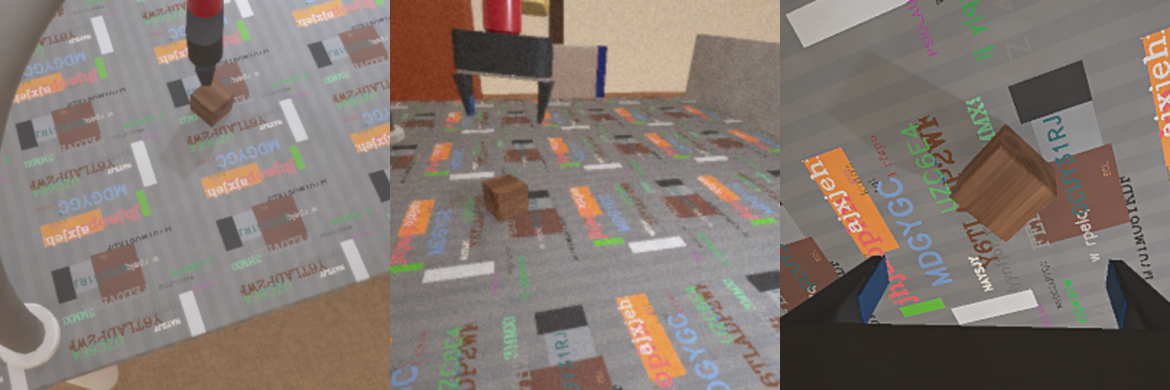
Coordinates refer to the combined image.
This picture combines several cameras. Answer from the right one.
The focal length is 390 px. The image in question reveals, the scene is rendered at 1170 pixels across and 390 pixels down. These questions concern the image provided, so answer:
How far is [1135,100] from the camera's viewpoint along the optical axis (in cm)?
26.1

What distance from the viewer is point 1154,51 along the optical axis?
0.807 feet

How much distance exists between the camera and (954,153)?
299 mm

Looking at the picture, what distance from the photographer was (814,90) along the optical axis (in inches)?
11.60

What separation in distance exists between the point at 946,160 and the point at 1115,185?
0.131 m

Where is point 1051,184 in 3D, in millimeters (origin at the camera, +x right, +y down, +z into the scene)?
(51, -7, 256)

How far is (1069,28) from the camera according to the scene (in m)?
0.249

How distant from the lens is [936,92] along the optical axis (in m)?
0.281

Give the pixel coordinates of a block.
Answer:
(1006, 184)

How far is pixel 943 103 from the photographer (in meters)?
0.283

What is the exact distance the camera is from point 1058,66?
0.260 metres

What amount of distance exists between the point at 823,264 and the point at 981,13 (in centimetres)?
25.3

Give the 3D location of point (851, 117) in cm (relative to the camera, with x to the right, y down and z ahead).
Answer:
(-8.8, -5.6, 29.9)
